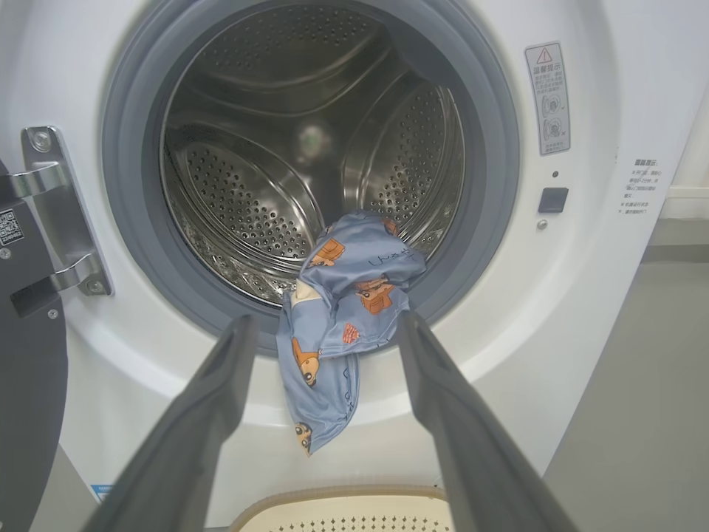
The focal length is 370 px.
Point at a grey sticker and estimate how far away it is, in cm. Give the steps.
Position in the image: (545, 58)
Endpoints: (542, 45), (558, 151)
Apparent size = sqrt((558 - 542)^2 + (151 - 45)^2) = 107 px
Actual size ≈ 8.1 cm
Depth = focal length * actual size / apparent size = 370 * 8.1 / 107 = 28.0 cm
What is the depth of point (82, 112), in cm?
25.4
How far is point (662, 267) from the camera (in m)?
1.259
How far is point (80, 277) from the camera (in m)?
0.295
